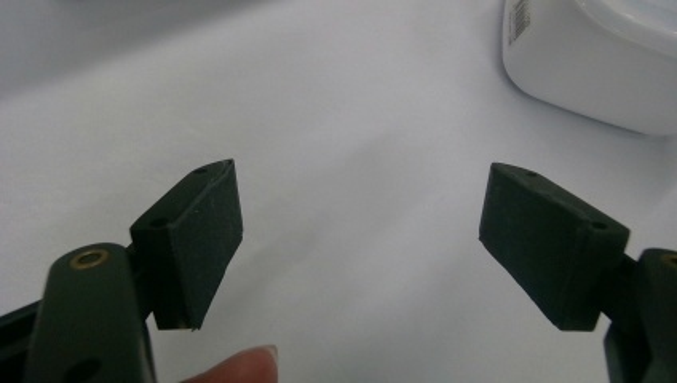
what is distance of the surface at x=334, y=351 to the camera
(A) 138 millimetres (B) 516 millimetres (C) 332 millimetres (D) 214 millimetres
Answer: (A)
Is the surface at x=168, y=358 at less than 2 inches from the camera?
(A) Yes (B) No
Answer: (B)
